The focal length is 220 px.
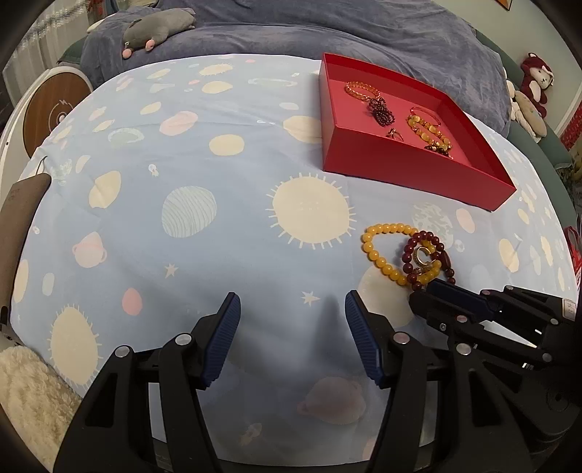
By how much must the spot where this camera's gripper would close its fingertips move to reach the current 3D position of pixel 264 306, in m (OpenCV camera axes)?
(-0.016, 0.008, 0.001)

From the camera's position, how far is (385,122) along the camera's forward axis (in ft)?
0.804

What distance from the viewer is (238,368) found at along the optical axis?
112mm

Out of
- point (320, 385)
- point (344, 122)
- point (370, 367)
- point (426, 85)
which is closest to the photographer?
point (370, 367)

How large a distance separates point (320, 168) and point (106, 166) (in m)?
0.228

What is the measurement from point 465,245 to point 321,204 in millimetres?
153

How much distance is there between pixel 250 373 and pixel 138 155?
22.4 centimetres

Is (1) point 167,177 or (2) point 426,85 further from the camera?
(2) point 426,85

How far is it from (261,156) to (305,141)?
0.163ft

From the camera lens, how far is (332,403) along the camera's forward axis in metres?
0.106

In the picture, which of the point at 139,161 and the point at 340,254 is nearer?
the point at 340,254

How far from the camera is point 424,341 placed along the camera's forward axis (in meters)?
0.128

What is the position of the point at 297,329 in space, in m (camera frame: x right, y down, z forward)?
(0.003, 0.056, 0.127)

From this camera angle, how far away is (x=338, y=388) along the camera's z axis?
0.363ft

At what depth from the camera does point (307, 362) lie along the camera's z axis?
0.387ft

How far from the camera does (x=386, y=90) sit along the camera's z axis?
302 mm

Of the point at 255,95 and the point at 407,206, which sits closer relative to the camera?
the point at 407,206

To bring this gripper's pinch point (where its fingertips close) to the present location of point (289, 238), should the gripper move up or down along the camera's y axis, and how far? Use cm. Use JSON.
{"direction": "up", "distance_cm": 3.3}

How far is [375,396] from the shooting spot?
108mm

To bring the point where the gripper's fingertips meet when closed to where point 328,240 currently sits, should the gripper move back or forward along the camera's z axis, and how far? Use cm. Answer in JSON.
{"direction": "forward", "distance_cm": 2.8}

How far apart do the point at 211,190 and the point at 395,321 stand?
17.0 centimetres

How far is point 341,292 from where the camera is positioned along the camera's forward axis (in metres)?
0.142

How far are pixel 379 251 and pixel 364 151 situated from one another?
8.0 centimetres

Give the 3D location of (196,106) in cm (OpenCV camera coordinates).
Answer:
(-12.1, -16.5, 23.1)

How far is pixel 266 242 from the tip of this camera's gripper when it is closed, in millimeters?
42

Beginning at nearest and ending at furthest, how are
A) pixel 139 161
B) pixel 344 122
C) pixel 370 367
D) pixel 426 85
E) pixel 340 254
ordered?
pixel 370 367
pixel 340 254
pixel 139 161
pixel 344 122
pixel 426 85

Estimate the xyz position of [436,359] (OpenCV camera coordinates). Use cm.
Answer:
(5.5, 4.7, 6.3)
